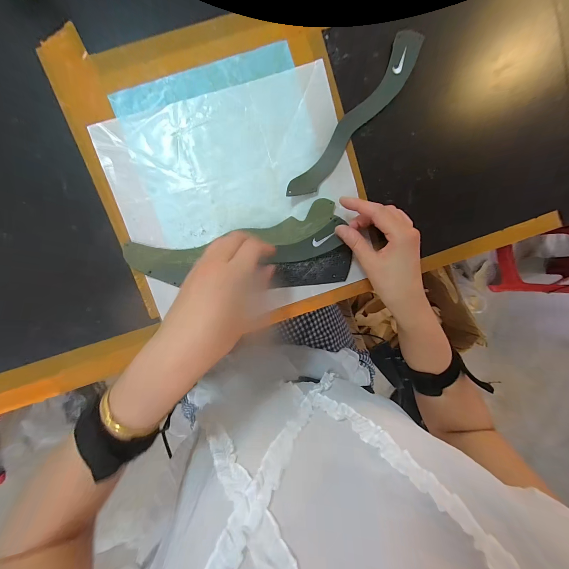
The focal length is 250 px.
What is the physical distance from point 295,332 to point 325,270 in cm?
18.5

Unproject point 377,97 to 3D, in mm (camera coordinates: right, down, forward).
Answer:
(111, -225, 299)

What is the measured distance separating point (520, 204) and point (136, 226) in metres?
0.600

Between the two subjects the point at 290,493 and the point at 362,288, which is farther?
the point at 362,288

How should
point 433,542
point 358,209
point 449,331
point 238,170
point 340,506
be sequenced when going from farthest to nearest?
point 449,331, point 238,170, point 358,209, point 340,506, point 433,542

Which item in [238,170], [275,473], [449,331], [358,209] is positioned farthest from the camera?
[449,331]

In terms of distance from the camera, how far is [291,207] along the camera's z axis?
0.301 m

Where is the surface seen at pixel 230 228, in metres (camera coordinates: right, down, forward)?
(-0.064, -0.067, 0.296)

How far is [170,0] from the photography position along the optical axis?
0.404 m

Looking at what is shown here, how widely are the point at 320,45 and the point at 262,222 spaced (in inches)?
8.42

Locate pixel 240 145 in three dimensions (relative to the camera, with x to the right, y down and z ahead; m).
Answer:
(-0.051, -0.163, 0.290)

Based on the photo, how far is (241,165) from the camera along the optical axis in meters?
0.293

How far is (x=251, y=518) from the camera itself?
17.4 centimetres

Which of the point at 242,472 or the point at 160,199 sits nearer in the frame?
the point at 242,472

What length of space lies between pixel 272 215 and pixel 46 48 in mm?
288

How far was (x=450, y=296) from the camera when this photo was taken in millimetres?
773

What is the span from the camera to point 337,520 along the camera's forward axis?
168 millimetres

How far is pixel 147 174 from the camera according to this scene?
28.4cm

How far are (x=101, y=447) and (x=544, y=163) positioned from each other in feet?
2.259

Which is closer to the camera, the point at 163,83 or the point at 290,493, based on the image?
the point at 290,493

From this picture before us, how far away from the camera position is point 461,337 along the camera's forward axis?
2.496ft

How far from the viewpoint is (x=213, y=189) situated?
0.293 meters

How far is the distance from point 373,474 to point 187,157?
355mm
